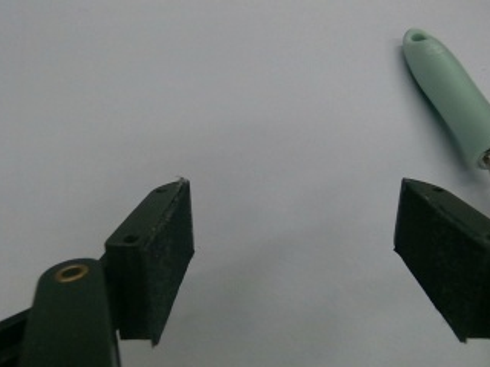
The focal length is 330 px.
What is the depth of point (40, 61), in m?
0.201
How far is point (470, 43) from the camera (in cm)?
26.1
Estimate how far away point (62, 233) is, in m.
0.141
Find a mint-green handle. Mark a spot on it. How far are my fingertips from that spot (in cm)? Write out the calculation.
Where the fingertips would meet: pixel (290, 202), depth ≈ 11.2 cm
Mint-green handle: pixel (480, 129), depth ≈ 16.6 cm
Forward = object depth - fingertip depth = 16.6 - 11.2 = 5.4 cm
Right of the fingertips ≈ 10.1 cm
Down from the fingertips ≈ -3.4 cm
Distance = √(forward² + right² + down²) = √(5.4² + 10.1² + (-3.4)²) = 11.9 cm
